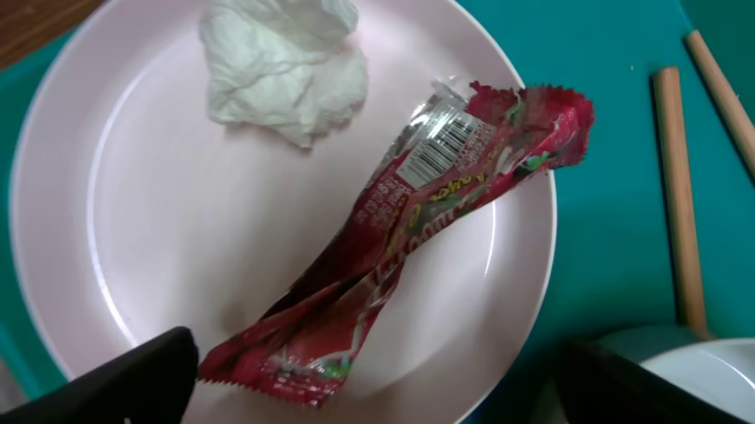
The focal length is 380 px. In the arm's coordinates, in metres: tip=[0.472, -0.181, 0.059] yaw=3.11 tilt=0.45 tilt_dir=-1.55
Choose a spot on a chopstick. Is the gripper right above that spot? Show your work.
Chopstick: pixel (733, 117)
Going straight down, the gripper lands at: (377, 318)
Gap right in the image ≈ 0.133 m
Gap up in the image ≈ 0.071 m
Image right, in the arm's axes = (cos(yaw), sin(yaw)) = (cos(3.11), sin(3.11)) = (-1.000, 0.032)
Image up, in the arm's axes = (-sin(yaw), cos(yaw)) = (-0.032, -1.000)
Move = gap right × image right + gap up × image up = 0.133 × (-1.000, 0.032) + 0.071 × (-0.032, -1.000) = (-0.135, -0.067) m
New position = tip + move = (0.472, -0.181) + (-0.135, -0.067) = (0.337, -0.248) m
Length of the move = √((-0.135)² + (-0.067)²) = 0.151 m
Lined up (within 0.02 m)? 0.151 ≥ 0.02, so no
